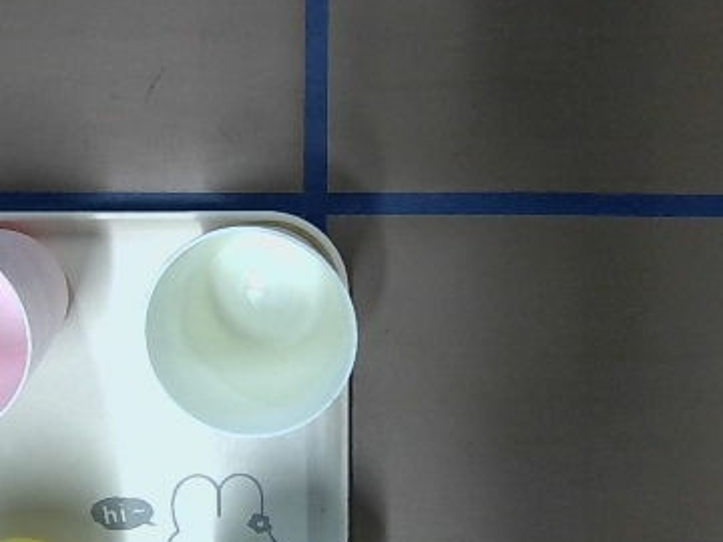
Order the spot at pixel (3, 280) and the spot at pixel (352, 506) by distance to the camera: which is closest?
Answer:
spot at pixel (3, 280)
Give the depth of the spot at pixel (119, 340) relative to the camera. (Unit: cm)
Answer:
40
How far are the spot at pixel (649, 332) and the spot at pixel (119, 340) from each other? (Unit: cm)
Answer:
23
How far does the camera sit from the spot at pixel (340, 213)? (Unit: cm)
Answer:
40
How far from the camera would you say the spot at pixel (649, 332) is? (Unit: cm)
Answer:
41
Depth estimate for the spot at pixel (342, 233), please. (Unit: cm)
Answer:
40
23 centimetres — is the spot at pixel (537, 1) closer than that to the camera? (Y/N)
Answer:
N
